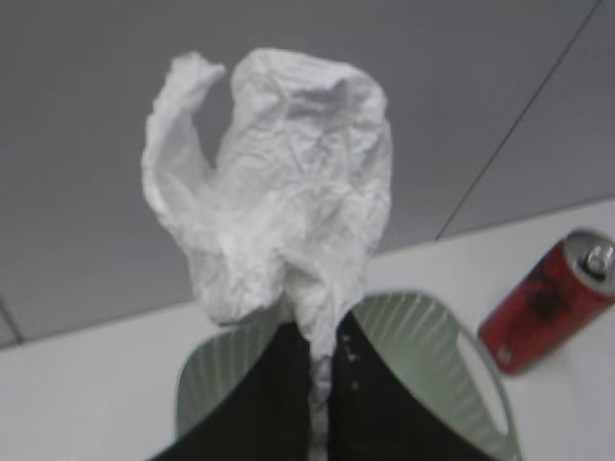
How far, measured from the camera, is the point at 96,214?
33.0 centimetres

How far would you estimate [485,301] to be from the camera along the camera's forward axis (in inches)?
20.54

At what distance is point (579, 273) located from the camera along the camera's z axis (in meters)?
0.378

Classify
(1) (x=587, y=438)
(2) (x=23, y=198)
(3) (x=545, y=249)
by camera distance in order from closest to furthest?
(2) (x=23, y=198), (1) (x=587, y=438), (3) (x=545, y=249)

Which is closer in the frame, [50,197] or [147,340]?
[50,197]

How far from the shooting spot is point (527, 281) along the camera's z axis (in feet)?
1.390

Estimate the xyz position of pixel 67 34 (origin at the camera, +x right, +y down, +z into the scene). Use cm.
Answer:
(-12.1, -9.1, 23.8)

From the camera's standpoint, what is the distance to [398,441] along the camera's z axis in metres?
0.065

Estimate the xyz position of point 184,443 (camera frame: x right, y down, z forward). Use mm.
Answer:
(-17, 31, 65)

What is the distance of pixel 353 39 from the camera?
30.7cm

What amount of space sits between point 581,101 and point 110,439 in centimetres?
51.6

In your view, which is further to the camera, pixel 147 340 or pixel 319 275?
pixel 147 340

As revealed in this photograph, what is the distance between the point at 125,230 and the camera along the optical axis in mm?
352

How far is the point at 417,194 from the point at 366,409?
418mm

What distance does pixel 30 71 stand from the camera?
245 millimetres

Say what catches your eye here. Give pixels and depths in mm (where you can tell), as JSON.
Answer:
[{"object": "elongated white waste paper wad", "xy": [279, 182], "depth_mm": 103}, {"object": "pale green basket", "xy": [423, 346]}]

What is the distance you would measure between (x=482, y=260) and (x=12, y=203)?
47.5 cm

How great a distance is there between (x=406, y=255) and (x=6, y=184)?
1.298ft
